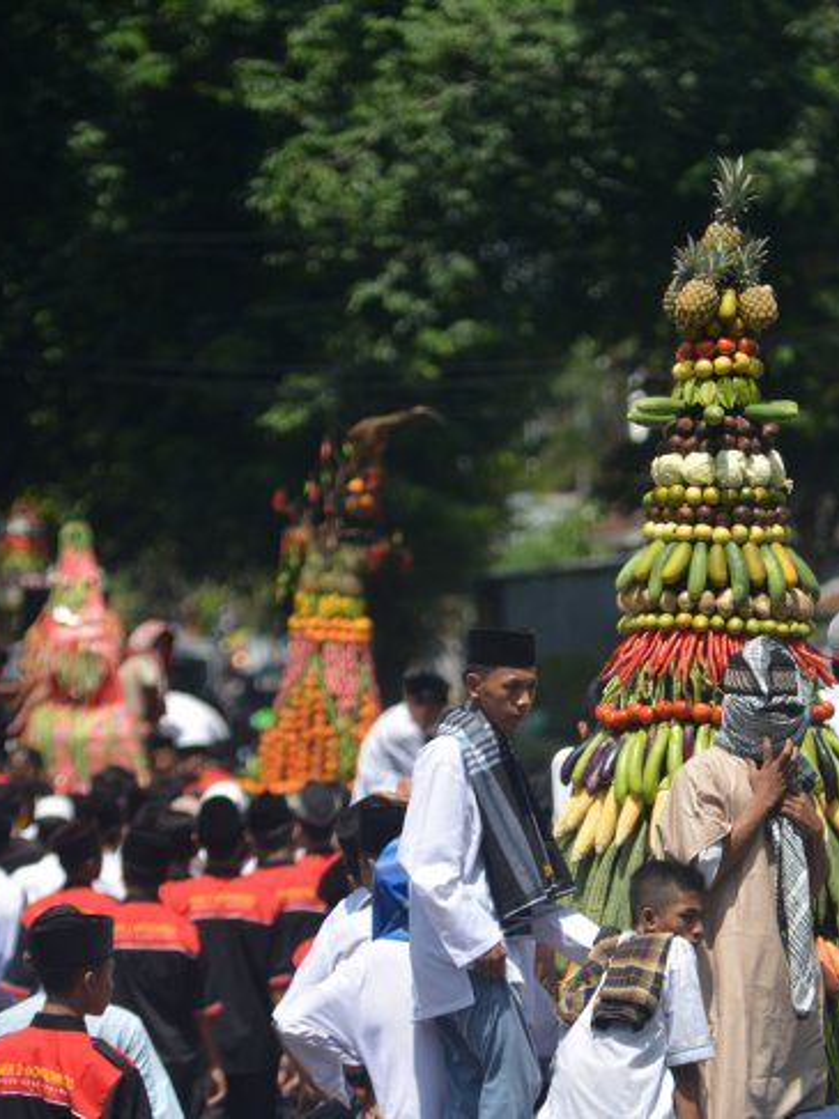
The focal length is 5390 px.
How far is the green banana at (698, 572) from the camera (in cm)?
1870.3
